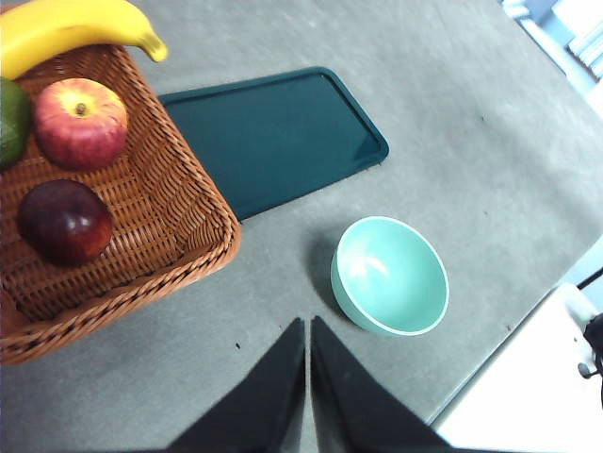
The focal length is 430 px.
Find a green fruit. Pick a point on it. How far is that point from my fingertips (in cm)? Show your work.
Where the fingertips would meet: pixel (312, 329), depth ≈ 12.3 cm
Green fruit: pixel (10, 118), depth ≈ 32.6 cm
Forward = object depth - fingertip depth = 32.6 - 12.3 = 20.3 cm
Right of the fingertips ≈ -22.8 cm
Down from the fingertips ≈ -11.2 cm
Total distance = sqrt(forward^2 + right^2 + down^2) = sqrt(20.3^2 + (-22.8)^2 + (-11.2)^2) = 32.5 cm
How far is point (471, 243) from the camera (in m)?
0.550
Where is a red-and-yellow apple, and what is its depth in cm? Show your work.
Location: (81, 120)
Edges: (81, 78), (81, 170)
Apparent span = 170 - 78 = 92 px
Real span ≈ 7.3 cm
Distance from the camera = focal length * real span / apparent span = 430 * 7.3 / 92 = 34.1 cm
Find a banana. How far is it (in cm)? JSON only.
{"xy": [75, 25], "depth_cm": 36.2}
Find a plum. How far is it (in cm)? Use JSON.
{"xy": [65, 221], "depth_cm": 29.6}
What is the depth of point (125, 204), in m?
0.382
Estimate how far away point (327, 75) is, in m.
0.594
